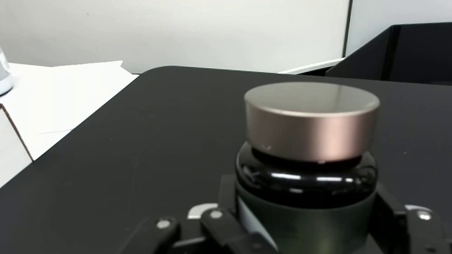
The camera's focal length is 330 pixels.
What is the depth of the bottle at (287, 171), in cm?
13.5
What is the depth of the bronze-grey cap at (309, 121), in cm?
12.6
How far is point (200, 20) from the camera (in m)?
1.266
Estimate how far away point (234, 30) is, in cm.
126.6
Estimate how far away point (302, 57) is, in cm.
129.2
